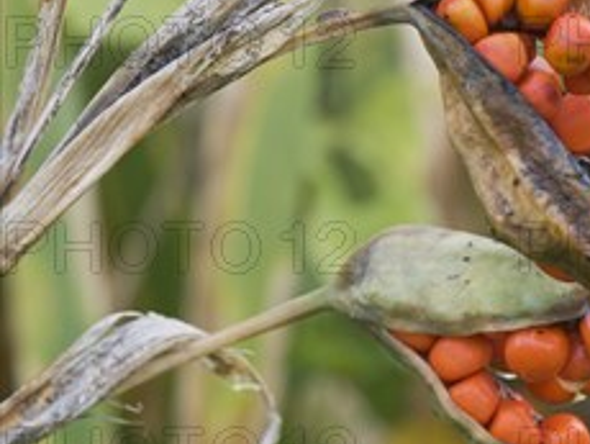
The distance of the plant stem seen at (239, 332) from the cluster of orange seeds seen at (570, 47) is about seven centimetres.
